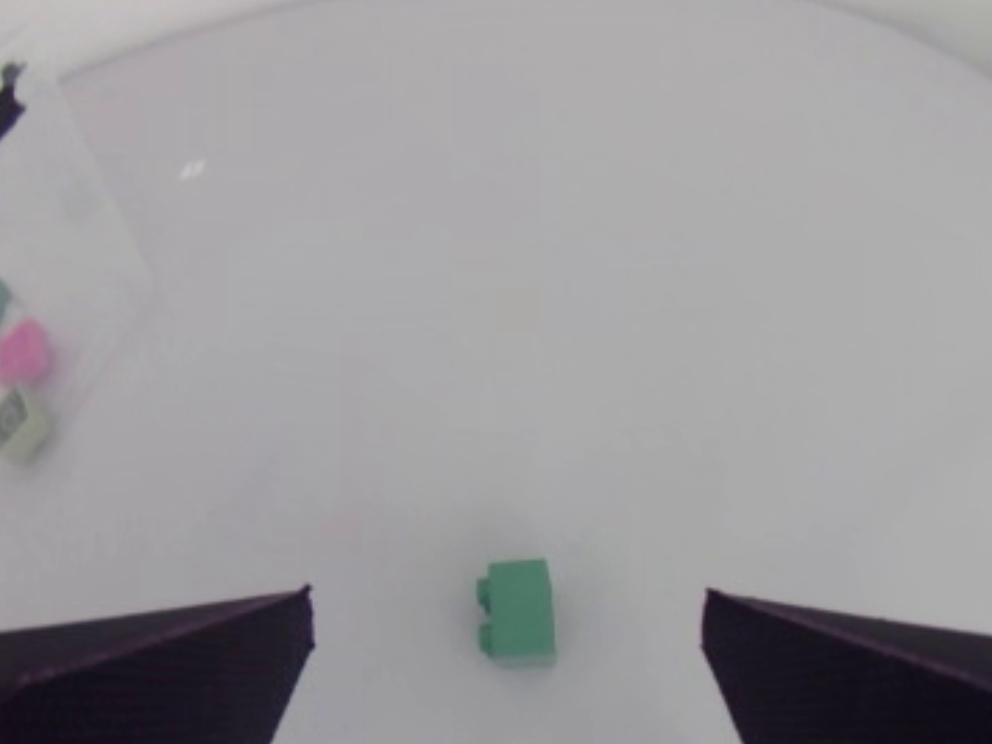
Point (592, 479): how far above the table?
Its height is 0.000 meters.

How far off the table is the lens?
The camera is at 0.230 meters.

